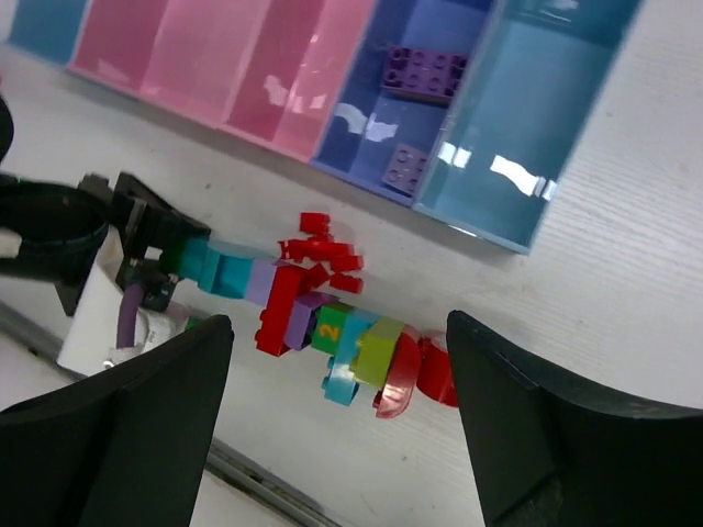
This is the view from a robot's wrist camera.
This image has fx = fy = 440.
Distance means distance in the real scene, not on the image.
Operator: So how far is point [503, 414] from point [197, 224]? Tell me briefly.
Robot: Estimated: 11.5 inches.
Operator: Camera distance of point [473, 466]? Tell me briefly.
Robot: About 4.7 inches from the camera.
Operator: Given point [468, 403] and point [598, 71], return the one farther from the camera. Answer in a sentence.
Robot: Point [598, 71] is farther.
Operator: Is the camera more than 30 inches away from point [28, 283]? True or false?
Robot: false
